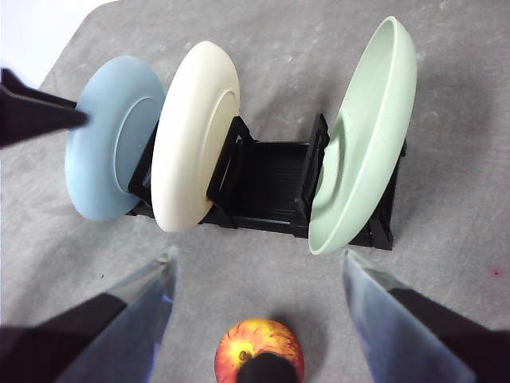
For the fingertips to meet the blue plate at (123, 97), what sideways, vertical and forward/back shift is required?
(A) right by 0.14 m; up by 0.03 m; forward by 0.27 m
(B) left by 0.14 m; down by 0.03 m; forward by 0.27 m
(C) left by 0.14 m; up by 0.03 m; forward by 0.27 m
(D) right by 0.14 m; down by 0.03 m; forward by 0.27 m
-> C
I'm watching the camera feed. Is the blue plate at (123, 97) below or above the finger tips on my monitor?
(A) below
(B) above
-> B
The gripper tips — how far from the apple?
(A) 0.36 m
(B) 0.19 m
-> B
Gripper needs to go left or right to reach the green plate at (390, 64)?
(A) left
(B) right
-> B
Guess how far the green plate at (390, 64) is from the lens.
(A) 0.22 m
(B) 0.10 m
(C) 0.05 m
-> A
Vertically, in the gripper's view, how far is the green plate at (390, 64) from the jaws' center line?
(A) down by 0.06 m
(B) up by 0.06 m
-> B
